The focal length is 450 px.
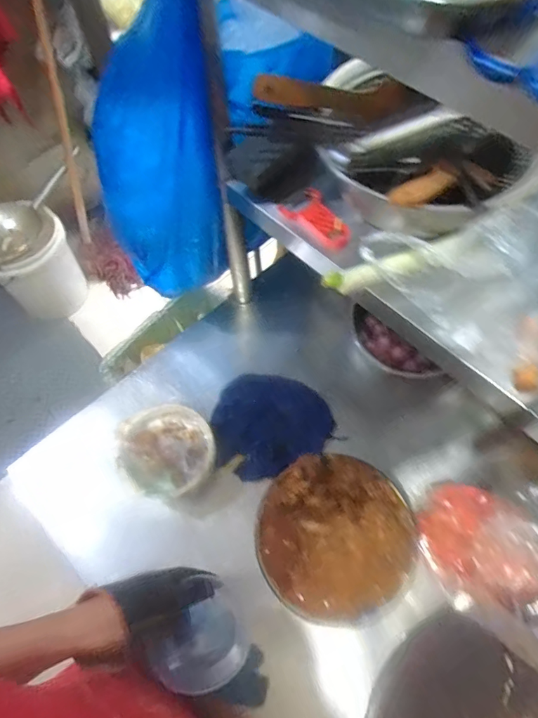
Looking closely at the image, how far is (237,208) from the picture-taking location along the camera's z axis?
0.666 m

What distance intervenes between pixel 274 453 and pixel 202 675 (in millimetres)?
326

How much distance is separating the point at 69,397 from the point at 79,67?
108.1cm

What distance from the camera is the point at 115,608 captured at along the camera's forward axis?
458 millimetres

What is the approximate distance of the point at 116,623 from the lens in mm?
452

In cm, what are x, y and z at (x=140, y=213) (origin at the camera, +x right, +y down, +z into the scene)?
(-18.6, -21.0, 64.9)

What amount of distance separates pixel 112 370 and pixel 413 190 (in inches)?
36.27

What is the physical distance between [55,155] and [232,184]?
108.7 cm

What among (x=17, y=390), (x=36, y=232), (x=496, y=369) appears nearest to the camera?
(x=496, y=369)

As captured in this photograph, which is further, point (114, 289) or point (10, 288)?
point (114, 289)

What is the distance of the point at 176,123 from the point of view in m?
0.543

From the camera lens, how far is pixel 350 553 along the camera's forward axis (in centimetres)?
58.5

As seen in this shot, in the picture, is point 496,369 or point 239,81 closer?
point 496,369

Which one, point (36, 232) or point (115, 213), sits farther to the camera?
point (36, 232)

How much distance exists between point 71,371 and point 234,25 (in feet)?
4.472

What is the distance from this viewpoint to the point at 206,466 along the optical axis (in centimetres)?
68.7

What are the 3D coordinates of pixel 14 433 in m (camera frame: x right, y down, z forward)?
(-0.907, 0.267, 1.595)

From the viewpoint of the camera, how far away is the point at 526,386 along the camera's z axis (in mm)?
454

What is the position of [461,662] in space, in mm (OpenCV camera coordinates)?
(244, 384, 567)

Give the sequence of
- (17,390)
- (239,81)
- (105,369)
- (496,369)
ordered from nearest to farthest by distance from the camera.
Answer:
(496,369), (239,81), (105,369), (17,390)

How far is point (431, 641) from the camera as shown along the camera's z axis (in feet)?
1.922

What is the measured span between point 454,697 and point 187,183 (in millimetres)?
745

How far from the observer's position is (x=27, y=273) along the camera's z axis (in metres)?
1.459
